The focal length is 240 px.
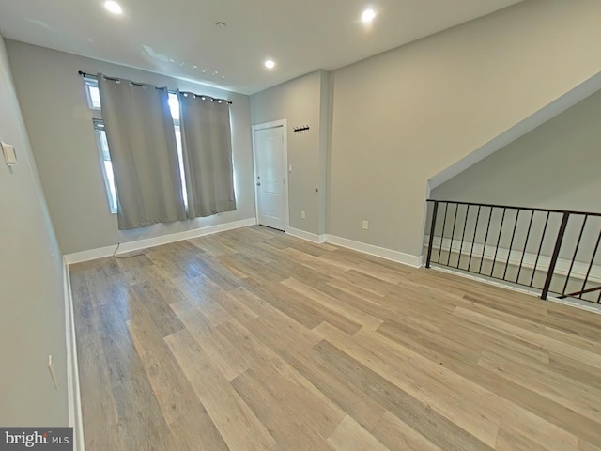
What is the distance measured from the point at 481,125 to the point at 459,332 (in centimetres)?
211

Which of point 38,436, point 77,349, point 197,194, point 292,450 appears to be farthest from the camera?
point 197,194

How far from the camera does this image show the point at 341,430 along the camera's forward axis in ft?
4.30

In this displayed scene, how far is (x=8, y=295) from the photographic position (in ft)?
2.55

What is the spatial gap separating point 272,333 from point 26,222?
175 cm

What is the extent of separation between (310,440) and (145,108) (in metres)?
4.45

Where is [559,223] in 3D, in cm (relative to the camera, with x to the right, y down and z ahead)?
(357, -3, 337)

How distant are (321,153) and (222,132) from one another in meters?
2.01

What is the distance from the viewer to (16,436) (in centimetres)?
61

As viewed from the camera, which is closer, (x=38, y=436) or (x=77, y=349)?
(x=38, y=436)

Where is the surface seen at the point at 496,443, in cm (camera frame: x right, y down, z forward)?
(100, 111, 125)

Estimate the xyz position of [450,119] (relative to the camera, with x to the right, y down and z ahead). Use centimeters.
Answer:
(170, -120, 278)

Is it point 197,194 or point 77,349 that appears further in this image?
point 197,194

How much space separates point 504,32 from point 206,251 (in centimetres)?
442

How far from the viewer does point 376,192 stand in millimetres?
3590

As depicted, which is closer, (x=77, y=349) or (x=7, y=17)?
(x=77, y=349)

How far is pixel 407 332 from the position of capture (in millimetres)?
2053

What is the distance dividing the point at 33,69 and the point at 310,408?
4.63m

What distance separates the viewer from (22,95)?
289 cm

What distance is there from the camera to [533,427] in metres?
1.32

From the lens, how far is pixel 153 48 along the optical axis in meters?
2.95

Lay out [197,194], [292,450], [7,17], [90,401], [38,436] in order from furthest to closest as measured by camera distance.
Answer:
[197,194] > [7,17] > [90,401] > [292,450] > [38,436]

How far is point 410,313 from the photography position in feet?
7.54
